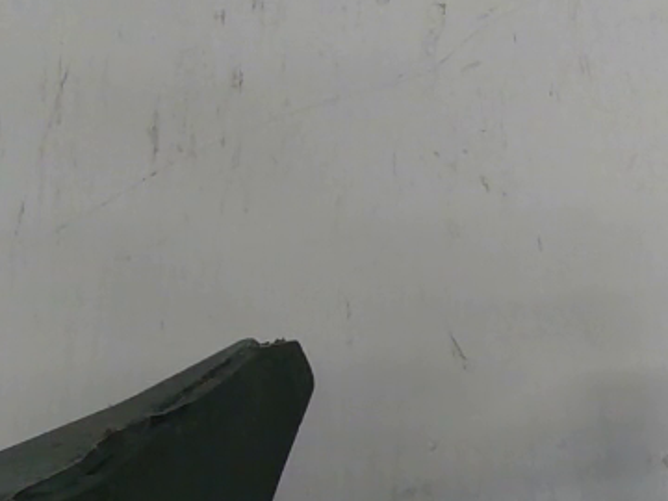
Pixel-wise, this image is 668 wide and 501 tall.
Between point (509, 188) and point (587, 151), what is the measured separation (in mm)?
21

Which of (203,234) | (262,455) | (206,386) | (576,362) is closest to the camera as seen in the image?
(206,386)

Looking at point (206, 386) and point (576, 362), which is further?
point (576, 362)

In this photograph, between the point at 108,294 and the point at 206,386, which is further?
the point at 108,294

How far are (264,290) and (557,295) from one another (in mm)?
64

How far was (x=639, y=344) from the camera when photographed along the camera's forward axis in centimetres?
16.6

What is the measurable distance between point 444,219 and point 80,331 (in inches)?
3.22

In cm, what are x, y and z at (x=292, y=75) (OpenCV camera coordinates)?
(-0.9, -4.2, 19.9)

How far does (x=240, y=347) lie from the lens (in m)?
0.140

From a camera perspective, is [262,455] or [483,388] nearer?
[262,455]

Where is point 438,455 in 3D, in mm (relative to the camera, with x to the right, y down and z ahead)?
(22, 43, 168)

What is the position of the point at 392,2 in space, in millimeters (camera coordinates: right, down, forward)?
(15, -61, 200)

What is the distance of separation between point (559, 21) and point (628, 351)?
0.271 feet

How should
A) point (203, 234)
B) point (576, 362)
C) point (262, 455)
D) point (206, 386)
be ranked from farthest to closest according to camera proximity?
point (203, 234)
point (576, 362)
point (262, 455)
point (206, 386)

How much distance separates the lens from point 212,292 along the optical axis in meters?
0.186

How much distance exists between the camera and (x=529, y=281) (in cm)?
17.4

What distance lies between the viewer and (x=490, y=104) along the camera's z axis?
0.616 ft

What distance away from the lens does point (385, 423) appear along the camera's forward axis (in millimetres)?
171

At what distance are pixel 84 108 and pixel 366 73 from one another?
0.216 feet

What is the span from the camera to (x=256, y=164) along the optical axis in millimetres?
194

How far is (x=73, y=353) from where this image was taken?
189 millimetres

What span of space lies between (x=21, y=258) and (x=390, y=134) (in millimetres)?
86

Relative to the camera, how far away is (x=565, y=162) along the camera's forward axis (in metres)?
0.180
